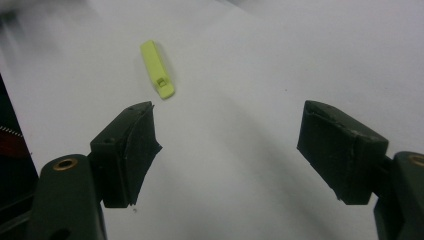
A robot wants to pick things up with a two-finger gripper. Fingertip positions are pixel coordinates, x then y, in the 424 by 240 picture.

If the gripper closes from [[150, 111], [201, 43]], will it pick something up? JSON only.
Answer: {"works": false, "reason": "slips"}

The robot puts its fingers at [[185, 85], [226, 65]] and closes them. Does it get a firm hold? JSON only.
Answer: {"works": false, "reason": "misses"}

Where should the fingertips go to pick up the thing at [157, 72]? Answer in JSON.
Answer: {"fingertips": [[138, 77], [175, 58]]}

